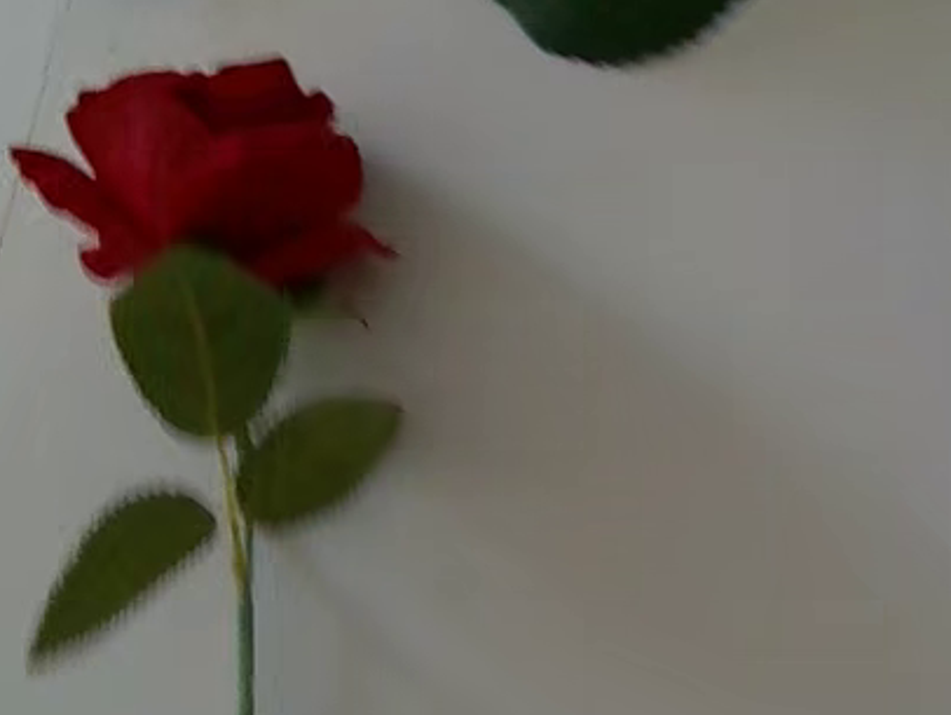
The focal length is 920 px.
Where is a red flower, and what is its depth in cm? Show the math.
Location: (251, 165)
Edges: (42, 196), (362, 165)
Size in the image = √((362 − 42)² + (196 − 165)²) = 321 px
Actual size ≈ 8.2 cm
Depth = focal length × actual size / size in the image = 920 × 8.2 / 321 = 23.5 cm
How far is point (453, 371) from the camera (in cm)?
27.6
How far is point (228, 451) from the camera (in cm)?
28.2
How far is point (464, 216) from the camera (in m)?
0.28
